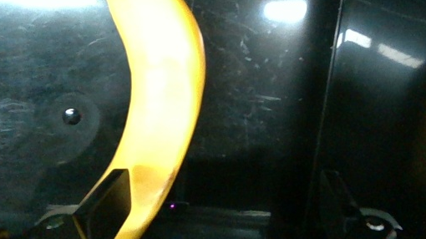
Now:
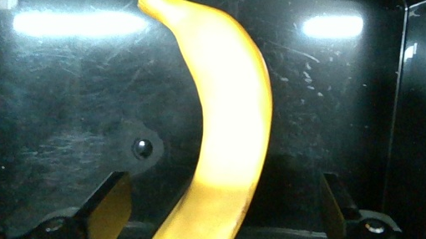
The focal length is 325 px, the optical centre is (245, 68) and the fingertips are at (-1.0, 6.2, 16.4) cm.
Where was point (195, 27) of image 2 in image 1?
out of view
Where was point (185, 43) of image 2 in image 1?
[115, 5]
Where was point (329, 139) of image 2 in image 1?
[264, 110]
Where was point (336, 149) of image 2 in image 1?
[270, 120]
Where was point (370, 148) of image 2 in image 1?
[303, 121]
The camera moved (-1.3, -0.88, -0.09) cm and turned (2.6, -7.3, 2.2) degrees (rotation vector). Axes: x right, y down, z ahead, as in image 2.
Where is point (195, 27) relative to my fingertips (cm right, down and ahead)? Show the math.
Same point in image 1: out of view, so can't triangulate
Depth ≈ 15.4 cm
Right of the camera = (x - centre x) × depth / focal length = (195 - 245) × 15.4 / 325 = -2.4 cm
Down from the camera = (y - centre y) × depth / focal length = (27 - 68) × 15.4 / 325 = -1.9 cm
From the fingertips = (right, down, depth) - fingertips = (-2.4, -1.9, 15.4) - (-1.0, 6.2, 16.4) = (-1.4, -8.1, -1.0) cm
Between the fingers? no
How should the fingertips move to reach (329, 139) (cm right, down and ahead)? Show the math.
Same point in image 1: (264, 110)
Lens distortion: small
Without the rotation = (264, 110) rotated by (-2.6, 7.3, -2.2) degrees = (308, 124)
Parallax in x = 308 - 329 = -21 px
Pixels from centre = 308 - 245 = 63 px
Depth = (focal length × move right - pixels from centre × move ahead) / parallax = (325 × (-1.3) - 63 × (-0.09)) / (-21) = (-422.5 - (-5.67)) / (-21) = -416.83 / (-21) = 19.8 cm
Right of the camera = (x - centre x) × depth / focal length = (329 - 245) × 19.8 / 325 = 5.1 cm
Down from the camera = (y - centre y) × depth / focal length = (139 - 68) × 19.8 / 325 = 4.3 cm
From the fingertips = (right, down, depth) - fingertips = (5.1, 4.3, 19.8) - (-1.0, 6.2, 16.4) = (6.1, -1.9, 3.4) cm
Between the fingers? no
